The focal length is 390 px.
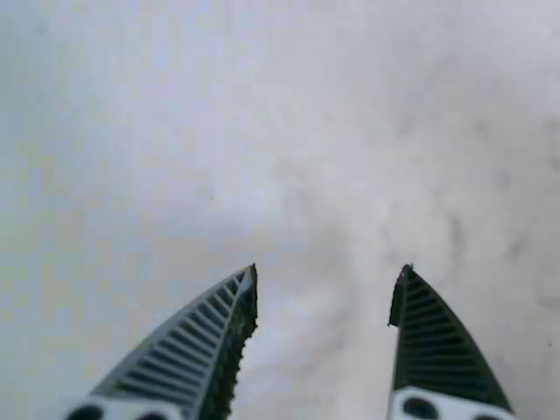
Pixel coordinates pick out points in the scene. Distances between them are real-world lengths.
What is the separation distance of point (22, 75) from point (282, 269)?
120 mm

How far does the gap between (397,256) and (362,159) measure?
3.8 cm

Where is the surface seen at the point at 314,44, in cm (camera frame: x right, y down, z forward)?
(1.2, -5.8, 13.8)

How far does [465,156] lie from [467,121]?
12 mm

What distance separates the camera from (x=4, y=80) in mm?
147

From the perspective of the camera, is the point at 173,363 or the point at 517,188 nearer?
the point at 173,363

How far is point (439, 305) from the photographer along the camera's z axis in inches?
4.27

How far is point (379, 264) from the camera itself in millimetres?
145

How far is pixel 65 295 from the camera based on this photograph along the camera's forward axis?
0.15m

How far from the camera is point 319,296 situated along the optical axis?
14.8 centimetres

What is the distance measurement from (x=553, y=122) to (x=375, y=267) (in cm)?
7.8

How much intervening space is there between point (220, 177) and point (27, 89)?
0.08 metres

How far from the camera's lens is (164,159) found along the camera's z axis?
0.480 feet

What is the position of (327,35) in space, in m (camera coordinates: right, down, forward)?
(0.017, -0.061, 0.138)

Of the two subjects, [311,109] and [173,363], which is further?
[311,109]

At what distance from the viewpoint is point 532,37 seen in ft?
0.44

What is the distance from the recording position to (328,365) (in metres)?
0.15

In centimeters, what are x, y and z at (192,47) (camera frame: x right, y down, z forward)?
(-3.1, -5.8, 14.1)

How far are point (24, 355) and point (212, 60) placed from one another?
137 mm

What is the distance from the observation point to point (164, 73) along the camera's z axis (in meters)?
0.14

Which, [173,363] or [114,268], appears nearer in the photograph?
[173,363]
